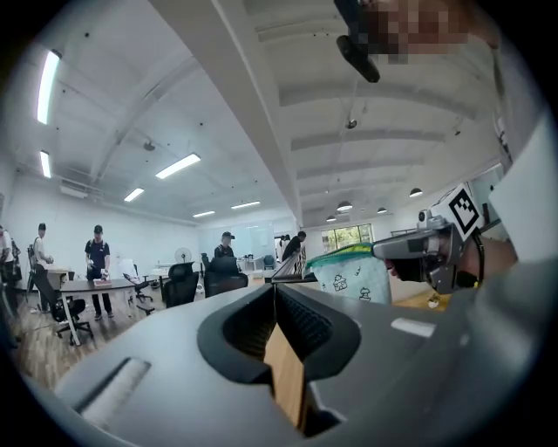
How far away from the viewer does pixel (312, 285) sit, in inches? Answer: 32.0
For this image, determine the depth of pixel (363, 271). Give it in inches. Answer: 7.3
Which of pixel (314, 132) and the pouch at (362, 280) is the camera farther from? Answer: pixel (314, 132)
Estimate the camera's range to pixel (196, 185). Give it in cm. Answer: 440.4
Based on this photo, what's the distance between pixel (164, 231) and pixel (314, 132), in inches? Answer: 255.9
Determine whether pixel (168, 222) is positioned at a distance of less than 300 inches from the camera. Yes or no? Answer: yes
